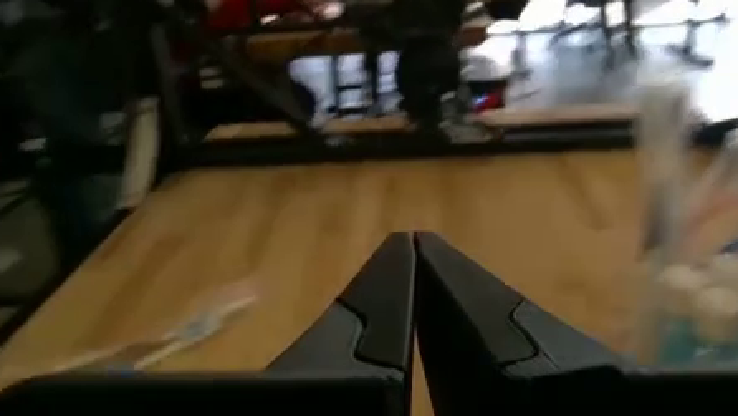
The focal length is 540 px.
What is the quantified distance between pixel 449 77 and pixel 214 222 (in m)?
0.30

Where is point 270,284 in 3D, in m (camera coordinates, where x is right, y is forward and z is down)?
(-0.089, 0.493, 0.068)

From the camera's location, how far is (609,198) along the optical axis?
582 millimetres

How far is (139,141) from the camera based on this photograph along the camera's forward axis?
0.69m

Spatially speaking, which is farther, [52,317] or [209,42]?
[209,42]

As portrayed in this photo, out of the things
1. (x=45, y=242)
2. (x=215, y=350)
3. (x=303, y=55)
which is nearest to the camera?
(x=215, y=350)

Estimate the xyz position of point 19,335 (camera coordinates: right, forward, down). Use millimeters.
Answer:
(-295, 458, 107)

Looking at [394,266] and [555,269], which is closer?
[394,266]

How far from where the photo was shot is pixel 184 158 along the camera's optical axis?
2.463ft

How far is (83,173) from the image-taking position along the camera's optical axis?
2.534 ft

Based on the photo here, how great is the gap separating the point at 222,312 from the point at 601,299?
0.31 meters

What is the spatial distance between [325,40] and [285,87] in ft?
0.73

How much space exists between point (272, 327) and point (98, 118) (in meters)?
0.58

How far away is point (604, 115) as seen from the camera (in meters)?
0.76

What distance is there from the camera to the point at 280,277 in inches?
19.81

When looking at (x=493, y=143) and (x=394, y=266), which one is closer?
(x=394, y=266)

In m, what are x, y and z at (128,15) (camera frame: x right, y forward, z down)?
(-0.303, 0.657, -0.241)

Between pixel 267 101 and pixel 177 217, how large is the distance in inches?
7.51

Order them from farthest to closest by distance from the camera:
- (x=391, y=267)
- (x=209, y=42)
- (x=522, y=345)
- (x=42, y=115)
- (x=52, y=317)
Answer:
(x=42, y=115)
(x=209, y=42)
(x=52, y=317)
(x=391, y=267)
(x=522, y=345)

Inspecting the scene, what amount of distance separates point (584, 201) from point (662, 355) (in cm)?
29.2

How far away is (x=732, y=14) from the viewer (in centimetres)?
376.9

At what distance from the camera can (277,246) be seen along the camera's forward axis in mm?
552

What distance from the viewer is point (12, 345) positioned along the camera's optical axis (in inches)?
17.53
